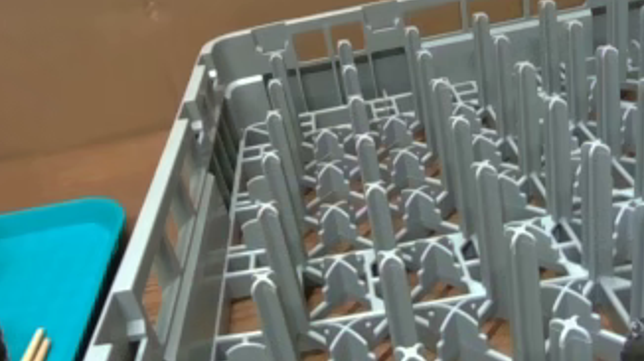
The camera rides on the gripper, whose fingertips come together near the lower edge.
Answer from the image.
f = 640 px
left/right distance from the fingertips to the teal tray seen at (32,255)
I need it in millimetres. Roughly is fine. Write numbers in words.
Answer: Left: two hundred twelve millimetres
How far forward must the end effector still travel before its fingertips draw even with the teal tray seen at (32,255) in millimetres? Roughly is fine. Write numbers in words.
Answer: Three hundred twenty-one millimetres
